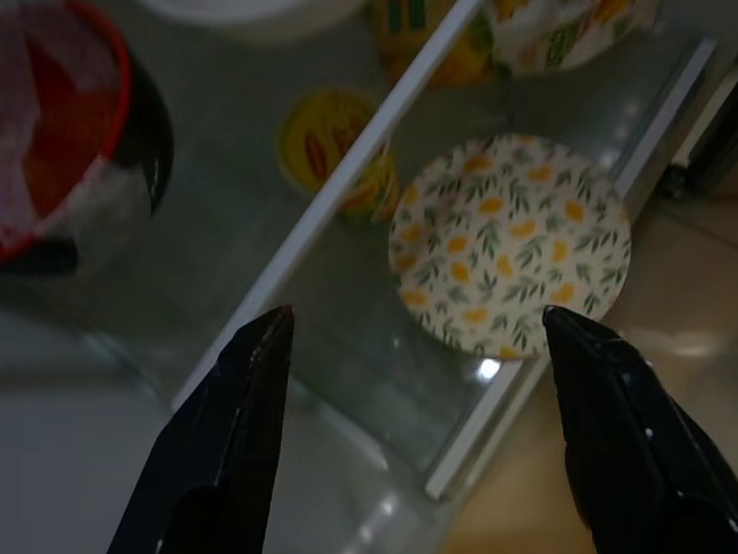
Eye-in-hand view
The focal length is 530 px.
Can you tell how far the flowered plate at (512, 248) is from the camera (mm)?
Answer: roughly 277 mm
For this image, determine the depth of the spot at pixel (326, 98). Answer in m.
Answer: roughly 0.293 m
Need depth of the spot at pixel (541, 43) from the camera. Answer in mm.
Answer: roughly 286 mm
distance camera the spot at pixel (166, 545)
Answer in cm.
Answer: roughly 6.2 cm
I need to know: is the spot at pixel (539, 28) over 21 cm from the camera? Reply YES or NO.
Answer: YES
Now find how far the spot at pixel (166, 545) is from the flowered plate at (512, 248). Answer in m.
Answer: roughly 0.241 m
